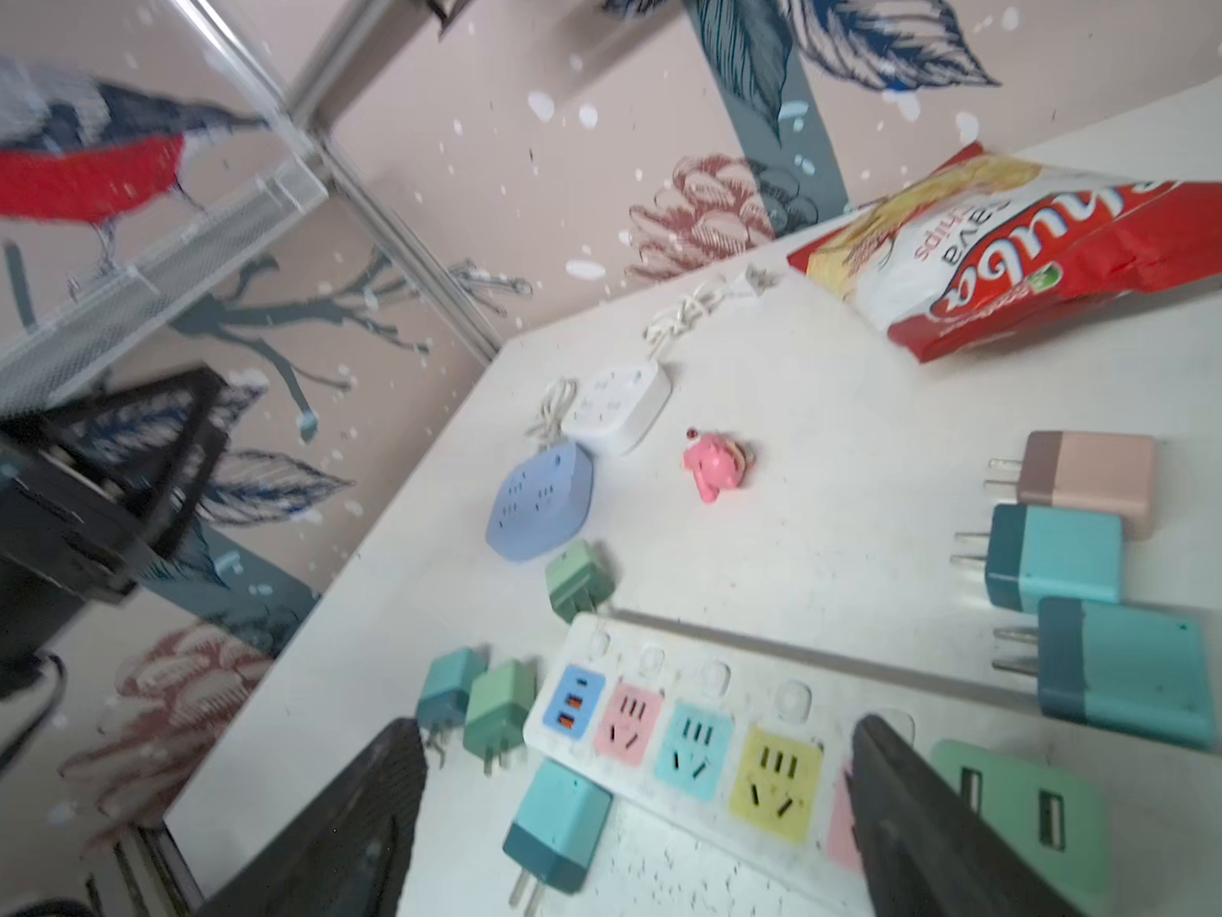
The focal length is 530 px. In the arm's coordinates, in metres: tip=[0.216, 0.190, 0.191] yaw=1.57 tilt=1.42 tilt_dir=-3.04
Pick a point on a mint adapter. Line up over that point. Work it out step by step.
Mint adapter: at (1024, 809)
Where the gripper would land: below the image
Gap right in the image ≈ 0.056 m
Gap up in the image ≈ 0.010 m
Image right, in the arm's axes = (cos(yaw), sin(yaw)) = (cos(1.57), sin(1.57)) = (0.001, 1.000)
Image up, in the arm's axes = (-sin(yaw), cos(yaw)) = (-1.000, 0.001)
Move = gap right · image right + gap up · image up = 0.056 · (0.001, 1.000) + 0.010 · (-1.000, 0.001) = (-0.010, 0.056) m
New position = tip + move = (0.216, 0.190) + (-0.010, 0.056) = (0.206, 0.246) m
Length of the move = √((-0.010)² + 0.056²) = 0.057 m
Lined up to begin with (within 0.02 m)? 0.057 ≥ 0.02, so no
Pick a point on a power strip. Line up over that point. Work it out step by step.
Power strip: at (708, 679)
Where the gripper would land: below the image
Gap right in the image ≈ -0.049 m
Gap up in the image ≈ 0.098 m
Image right, in the arm's axes = (cos(yaw), sin(yaw)) = (cos(1.57), sin(1.57)) = (0.001, 1.000)
Image up, in the arm's axes = (-sin(yaw), cos(yaw)) = (-1.000, 0.001)
Move = gap right · image right + gap up · image up = -0.049 · (0.001, 1.000) + 0.098 · (-1.000, 0.001) = (-0.098, -0.049) m
New position = tip + move = (0.216, 0.190) + (-0.098, -0.049) = (0.118, 0.141) m
Length of the move = √((-0.098)² + (-0.049)²) = 0.110 m
Lined up to begin with (within 0.02 m)? 0.110 ≥ 0.02, so no
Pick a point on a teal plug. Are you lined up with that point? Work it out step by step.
Teal plug: at (559, 818)
Where the gripper would land: below the image
Gap right in the image ≈ -0.142 m
Gap up in the image ≈ 0.060 m
Image right, in the arm's axes = (cos(yaw), sin(yaw)) = (cos(1.57), sin(1.57)) = (0.001, 1.000)
Image up, in the arm's axes = (-sin(yaw), cos(yaw)) = (-1.000, 0.001)
Move = gap right · image right + gap up · image up = -0.142 · (0.001, 1.000) + 0.060 · (-1.000, 0.001) = (-0.060, -0.142) m
New position = tip + move = (0.216, 0.190) + (-0.060, -0.142) = (0.156, 0.048) m
Length of the move = √((-0.060)² + (-0.142)²) = 0.154 m
Lined up (within 0.02 m)? 0.154 ≥ 0.02, so no
